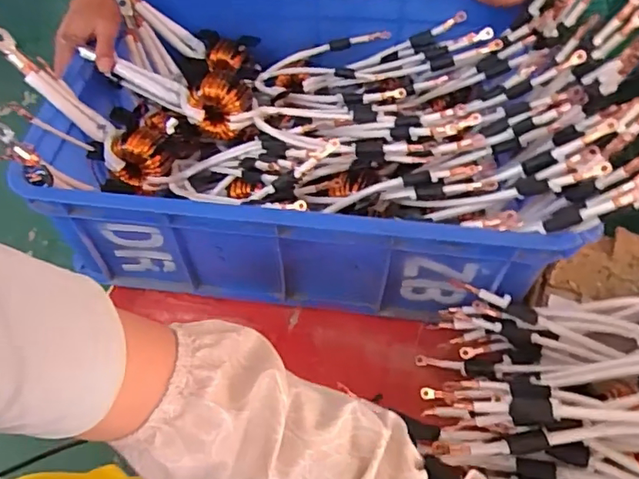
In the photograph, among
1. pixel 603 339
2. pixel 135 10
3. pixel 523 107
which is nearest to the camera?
pixel 603 339

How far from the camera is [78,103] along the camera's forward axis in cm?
64.4

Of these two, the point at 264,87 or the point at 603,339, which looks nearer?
the point at 603,339

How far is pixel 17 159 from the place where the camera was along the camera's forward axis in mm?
568

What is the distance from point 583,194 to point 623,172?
4.2 cm

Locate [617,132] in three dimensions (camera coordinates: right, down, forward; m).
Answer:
(0.280, -0.103, 0.521)

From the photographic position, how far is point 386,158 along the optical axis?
632 mm

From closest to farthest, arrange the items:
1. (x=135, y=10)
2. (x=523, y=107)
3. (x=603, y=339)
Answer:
(x=603, y=339), (x=523, y=107), (x=135, y=10)

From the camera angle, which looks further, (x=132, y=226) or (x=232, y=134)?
(x=232, y=134)

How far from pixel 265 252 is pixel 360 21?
40.7 cm

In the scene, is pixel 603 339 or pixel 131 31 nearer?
pixel 603 339

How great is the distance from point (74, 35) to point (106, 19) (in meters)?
0.056

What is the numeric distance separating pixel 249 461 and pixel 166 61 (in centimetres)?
65.8

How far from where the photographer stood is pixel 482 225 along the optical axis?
534mm

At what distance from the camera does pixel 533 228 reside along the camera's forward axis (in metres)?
0.533

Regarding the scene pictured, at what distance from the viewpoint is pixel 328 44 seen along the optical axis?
0.805 m

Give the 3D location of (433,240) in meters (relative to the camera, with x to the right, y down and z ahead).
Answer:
(0.112, 0.000, 0.537)

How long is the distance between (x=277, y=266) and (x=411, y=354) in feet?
0.636

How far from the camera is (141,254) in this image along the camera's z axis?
0.664 metres

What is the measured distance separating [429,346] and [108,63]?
546 millimetres

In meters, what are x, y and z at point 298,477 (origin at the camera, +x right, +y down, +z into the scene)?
(-0.013, 0.142, 0.328)

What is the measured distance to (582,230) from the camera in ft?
1.716

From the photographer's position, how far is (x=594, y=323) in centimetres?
57.6
